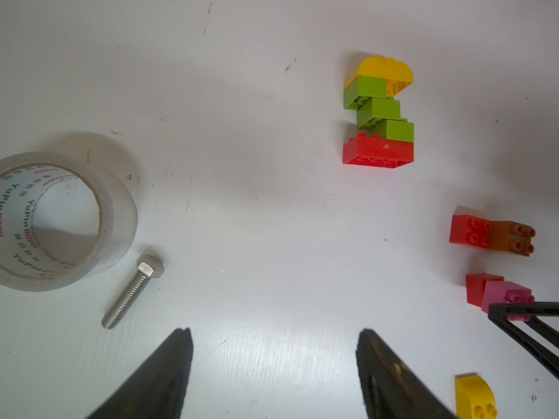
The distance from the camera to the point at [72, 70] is 8 in.
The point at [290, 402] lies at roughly 9 in from the camera.
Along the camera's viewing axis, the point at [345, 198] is 10 in out.
